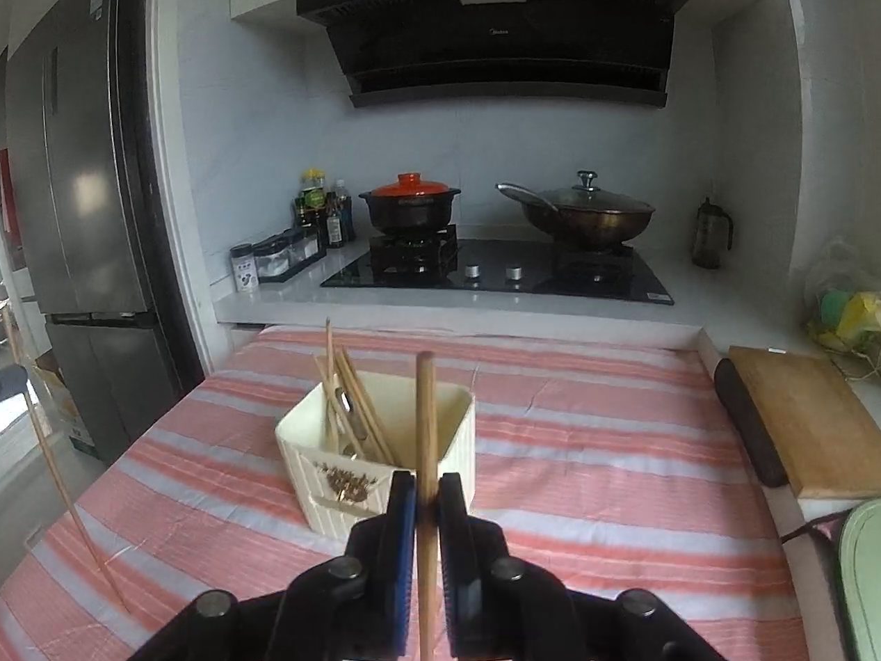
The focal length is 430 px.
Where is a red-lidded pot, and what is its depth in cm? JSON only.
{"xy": [410, 202], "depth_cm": 92.5}
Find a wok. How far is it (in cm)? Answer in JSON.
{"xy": [577, 212], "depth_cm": 78.0}
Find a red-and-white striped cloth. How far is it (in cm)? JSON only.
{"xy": [605, 445], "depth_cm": 48.7}
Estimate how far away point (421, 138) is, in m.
1.148
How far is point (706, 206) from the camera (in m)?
0.901
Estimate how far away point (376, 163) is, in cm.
121.8
